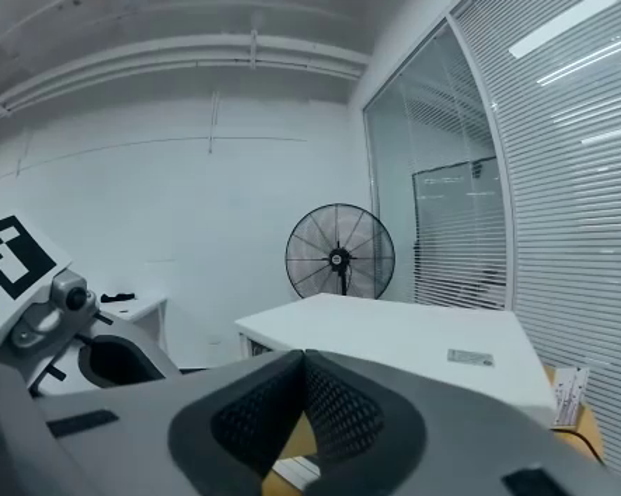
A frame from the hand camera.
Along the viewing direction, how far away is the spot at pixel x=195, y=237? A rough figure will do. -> 65 in
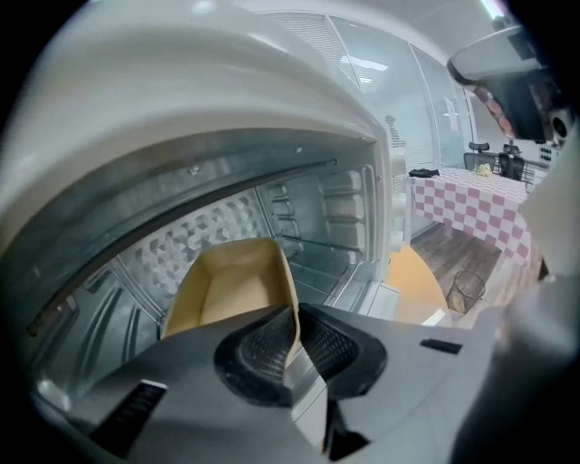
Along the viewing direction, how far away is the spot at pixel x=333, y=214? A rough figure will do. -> 8 in
